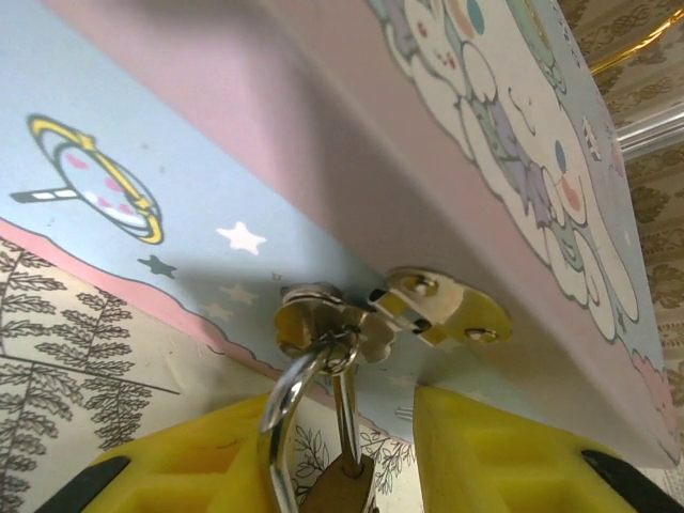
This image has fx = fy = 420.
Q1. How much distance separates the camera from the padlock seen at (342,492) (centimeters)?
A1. About 9.1 cm from the camera.

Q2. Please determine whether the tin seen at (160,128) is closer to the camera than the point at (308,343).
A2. Yes

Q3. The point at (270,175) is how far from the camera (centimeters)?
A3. Estimated at 4.6 cm.

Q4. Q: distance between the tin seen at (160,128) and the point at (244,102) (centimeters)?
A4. Straight line: 1.2 cm.

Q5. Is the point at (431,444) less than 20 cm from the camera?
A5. Yes

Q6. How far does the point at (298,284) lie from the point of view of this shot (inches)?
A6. The camera is 2.5 in from the point at (298,284).

